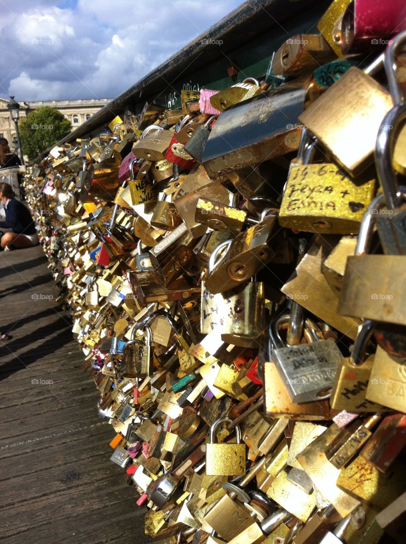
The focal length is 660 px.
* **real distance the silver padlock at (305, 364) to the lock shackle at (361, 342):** 2 in.
